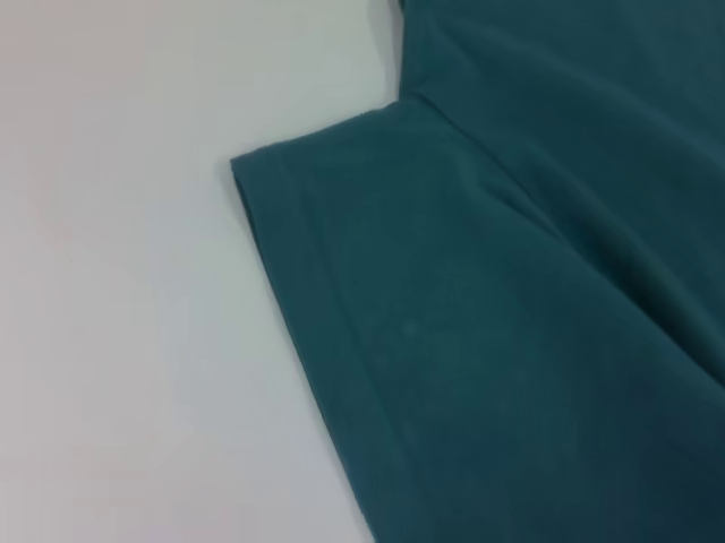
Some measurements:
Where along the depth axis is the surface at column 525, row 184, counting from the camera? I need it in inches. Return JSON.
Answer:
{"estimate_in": 10.6}
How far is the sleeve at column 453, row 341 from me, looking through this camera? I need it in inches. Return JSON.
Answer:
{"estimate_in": 9.3}
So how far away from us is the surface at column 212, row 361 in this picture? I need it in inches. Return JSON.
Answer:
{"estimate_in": 8.7}
